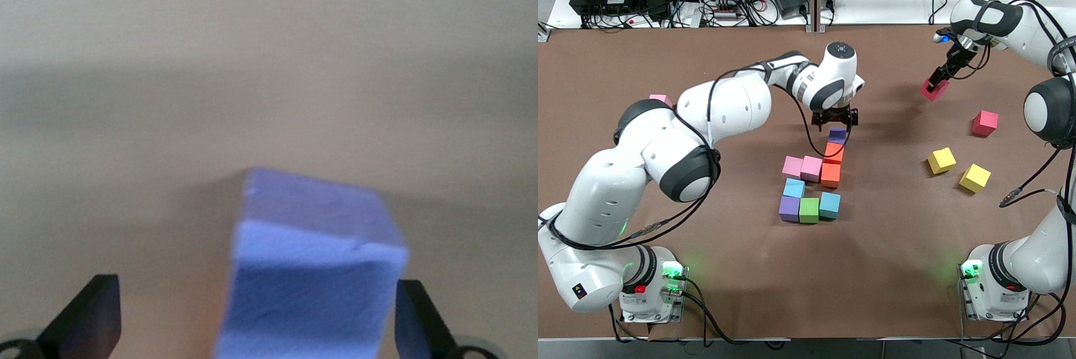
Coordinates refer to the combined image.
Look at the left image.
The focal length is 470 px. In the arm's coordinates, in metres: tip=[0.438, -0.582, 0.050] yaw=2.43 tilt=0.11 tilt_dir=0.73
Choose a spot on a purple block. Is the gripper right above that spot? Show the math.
Purple block: pixel (314, 270)
Where the gripper would land: (258, 302)
Error right in the picture ~ 0.019 m
Error up in the picture ~ 0.014 m
Picture right, in the arm's axes = (cos(yaw), sin(yaw)) = (cos(2.43), sin(2.43)) = (-0.757, 0.653)
Picture up, in the arm's axes = (-sin(yaw), cos(yaw)) = (-0.653, -0.757)
Move = error right * picture right + error up * picture up = 0.019 * (-0.757, 0.653) + 0.014 * (-0.653, -0.757) = (-0.024, 0.002) m
New position = tip + move = (0.438, -0.582) + (-0.024, 0.002) = (0.414, -0.580) m
Distance to move = sqrt((-0.024)**2 + 0.002**2) = 0.024 m
Lined up (within 0.02 m)? 0.024 >= 0.02, so no
